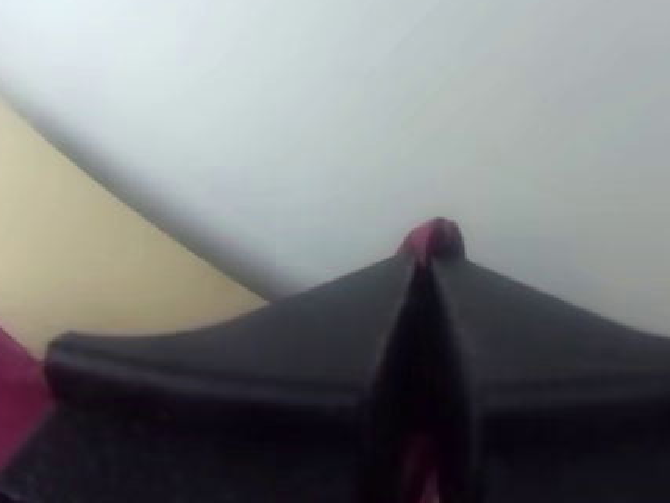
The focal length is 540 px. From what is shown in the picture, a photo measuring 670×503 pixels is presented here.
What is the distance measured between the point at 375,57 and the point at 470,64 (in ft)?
0.33

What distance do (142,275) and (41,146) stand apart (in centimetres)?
29.2

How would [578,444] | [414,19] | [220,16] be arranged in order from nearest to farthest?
[578,444] < [414,19] < [220,16]

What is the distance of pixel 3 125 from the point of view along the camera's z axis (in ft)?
2.25

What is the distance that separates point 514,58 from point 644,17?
0.13 metres

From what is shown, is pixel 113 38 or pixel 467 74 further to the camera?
pixel 113 38

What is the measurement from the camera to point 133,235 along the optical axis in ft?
1.99

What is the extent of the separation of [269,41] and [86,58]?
376mm

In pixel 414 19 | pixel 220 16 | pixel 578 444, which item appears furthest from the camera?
pixel 220 16

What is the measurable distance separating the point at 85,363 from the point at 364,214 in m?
0.57

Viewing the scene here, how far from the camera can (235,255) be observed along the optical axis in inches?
29.21

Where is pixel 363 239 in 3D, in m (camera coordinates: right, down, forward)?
(0.032, -0.014, 0.622)

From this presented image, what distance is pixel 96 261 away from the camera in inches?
21.92

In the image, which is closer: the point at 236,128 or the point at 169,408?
the point at 169,408

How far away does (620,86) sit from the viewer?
40.9cm

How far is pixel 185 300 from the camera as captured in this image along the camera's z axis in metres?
0.56

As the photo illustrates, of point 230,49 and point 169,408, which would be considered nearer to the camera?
point 169,408

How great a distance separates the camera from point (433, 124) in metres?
0.52

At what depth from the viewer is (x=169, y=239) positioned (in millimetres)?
617

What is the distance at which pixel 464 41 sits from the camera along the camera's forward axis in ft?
1.51

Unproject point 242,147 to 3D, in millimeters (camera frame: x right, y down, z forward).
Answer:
(-115, -124, 650)

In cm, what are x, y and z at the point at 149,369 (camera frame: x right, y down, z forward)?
(-1.6, 1.0, 4.3)

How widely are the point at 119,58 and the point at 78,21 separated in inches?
4.76
